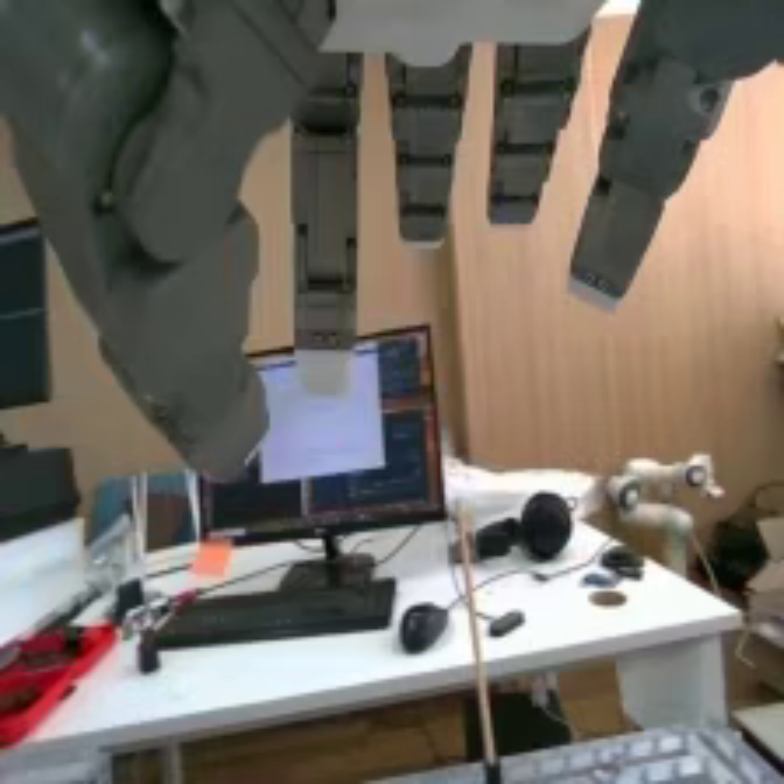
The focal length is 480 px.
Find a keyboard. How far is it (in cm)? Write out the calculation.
Position in the image: (348, 607)
Edges: (164, 626), (390, 604)
Size in the image = sqrt((390 - 164)^2 + (626 - 604)^2) = 227 px
Real size: about 41.8 cm
Distance from the camera = focal length * real size / size in the image = 480 * 41.8 / 227 = 88.4 cm
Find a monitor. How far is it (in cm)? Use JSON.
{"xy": [407, 488], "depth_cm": 101.0}
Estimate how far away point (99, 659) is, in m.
0.806
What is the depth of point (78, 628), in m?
0.857
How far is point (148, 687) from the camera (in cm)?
71.2
